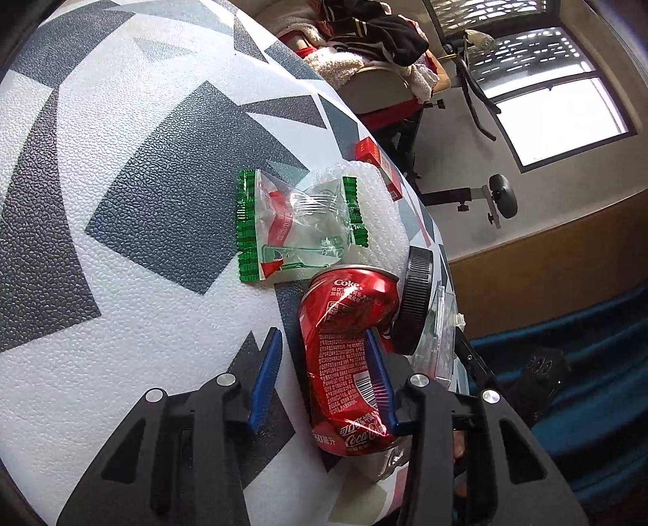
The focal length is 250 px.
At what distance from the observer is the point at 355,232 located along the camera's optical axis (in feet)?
0.521

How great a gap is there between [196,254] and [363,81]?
29.19 inches

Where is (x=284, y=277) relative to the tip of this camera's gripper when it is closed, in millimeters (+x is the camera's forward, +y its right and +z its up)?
(16, -22, 30)

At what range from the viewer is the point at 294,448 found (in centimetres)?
11.2

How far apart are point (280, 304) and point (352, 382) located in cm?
5.9

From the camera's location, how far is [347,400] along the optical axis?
0.102m

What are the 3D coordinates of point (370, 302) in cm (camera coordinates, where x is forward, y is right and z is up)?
(12.0, 2.4, -1.6)

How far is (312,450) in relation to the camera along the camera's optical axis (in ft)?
0.392

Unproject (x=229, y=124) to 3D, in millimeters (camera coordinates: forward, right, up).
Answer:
(144, -65, 101)

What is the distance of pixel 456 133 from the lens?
42.81 inches

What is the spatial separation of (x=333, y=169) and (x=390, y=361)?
0.438 ft

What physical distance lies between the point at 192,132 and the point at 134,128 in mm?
39

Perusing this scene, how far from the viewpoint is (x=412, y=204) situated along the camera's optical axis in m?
0.478

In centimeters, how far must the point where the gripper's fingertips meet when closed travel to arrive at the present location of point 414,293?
7.3

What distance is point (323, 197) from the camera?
0.155m

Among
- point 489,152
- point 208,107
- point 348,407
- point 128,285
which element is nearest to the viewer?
point 128,285

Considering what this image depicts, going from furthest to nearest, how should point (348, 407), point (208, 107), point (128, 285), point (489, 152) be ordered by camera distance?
point (489, 152) → point (208, 107) → point (348, 407) → point (128, 285)

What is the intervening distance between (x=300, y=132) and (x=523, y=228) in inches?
51.44

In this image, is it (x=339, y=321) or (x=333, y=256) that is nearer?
(x=339, y=321)

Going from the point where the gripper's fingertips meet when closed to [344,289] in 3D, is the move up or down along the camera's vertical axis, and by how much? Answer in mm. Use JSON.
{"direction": "up", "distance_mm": 25}

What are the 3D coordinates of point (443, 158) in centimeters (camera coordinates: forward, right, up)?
(116.0, 66.5, 60.8)

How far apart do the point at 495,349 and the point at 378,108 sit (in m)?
0.939

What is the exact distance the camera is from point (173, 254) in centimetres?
9.7

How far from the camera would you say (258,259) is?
0.415 feet

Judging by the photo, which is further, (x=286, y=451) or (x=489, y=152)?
(x=489, y=152)

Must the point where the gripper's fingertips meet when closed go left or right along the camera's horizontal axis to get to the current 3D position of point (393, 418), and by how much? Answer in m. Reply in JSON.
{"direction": "right", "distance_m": 0.023}

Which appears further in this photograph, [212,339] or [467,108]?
[467,108]
